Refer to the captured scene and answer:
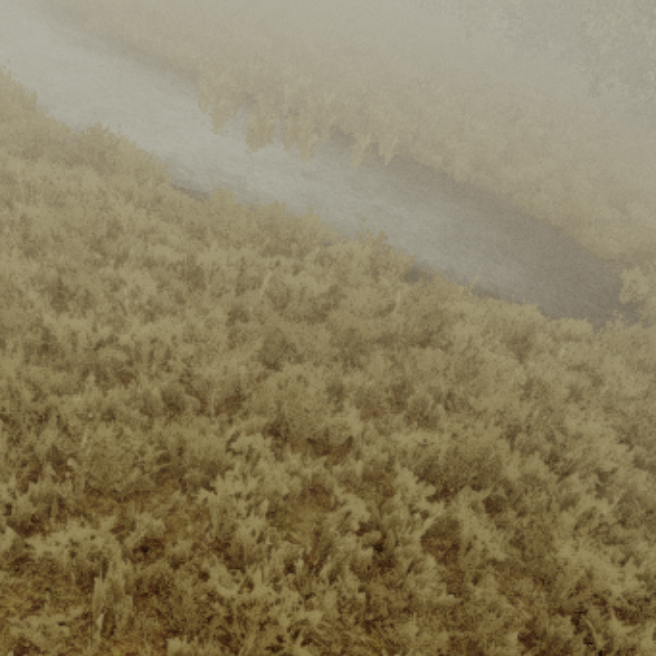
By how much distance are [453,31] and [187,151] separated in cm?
2300

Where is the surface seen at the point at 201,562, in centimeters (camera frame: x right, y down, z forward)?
(-93, 173, 434)

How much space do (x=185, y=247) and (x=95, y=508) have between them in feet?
12.1

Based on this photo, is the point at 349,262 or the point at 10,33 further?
the point at 10,33

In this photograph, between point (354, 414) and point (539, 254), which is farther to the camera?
point (539, 254)

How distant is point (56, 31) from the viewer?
1481 cm

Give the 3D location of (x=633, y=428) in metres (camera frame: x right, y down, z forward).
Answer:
(3.59, 1.21, 7.37)

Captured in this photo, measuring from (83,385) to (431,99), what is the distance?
14.8 m

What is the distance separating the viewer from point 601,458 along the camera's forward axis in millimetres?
5925

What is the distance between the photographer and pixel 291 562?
14.3ft

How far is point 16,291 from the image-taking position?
5705 millimetres

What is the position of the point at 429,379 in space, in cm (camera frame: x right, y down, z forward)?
(107, 58, 660)

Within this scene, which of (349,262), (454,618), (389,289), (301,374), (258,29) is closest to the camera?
(454,618)

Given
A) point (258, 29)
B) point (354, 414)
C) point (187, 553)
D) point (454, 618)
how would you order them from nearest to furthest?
point (187, 553) < point (454, 618) < point (354, 414) < point (258, 29)

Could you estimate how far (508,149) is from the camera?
15429 millimetres

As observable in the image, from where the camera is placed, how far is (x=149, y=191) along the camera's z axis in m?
8.59

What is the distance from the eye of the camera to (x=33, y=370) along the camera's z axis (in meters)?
4.67

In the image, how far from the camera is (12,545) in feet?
12.6

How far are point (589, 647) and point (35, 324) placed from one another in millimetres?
5482

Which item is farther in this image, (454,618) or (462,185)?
(462,185)

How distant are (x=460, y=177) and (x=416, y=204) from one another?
7.63 feet

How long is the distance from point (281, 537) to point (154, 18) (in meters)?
15.2

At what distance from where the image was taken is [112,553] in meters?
3.92
